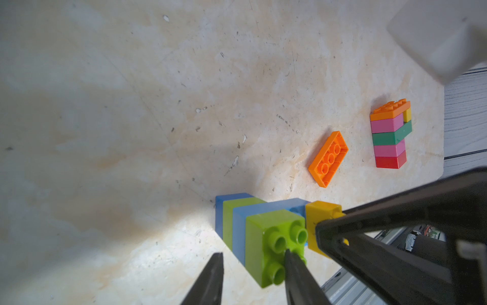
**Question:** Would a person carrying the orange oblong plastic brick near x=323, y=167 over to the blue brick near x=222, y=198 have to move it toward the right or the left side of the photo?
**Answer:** left

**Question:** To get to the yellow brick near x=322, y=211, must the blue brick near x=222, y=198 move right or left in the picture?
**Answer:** right

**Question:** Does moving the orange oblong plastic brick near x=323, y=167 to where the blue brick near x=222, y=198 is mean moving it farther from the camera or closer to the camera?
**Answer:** closer

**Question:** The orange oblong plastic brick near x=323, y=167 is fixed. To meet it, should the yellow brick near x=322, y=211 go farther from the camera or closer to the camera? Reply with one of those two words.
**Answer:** farther

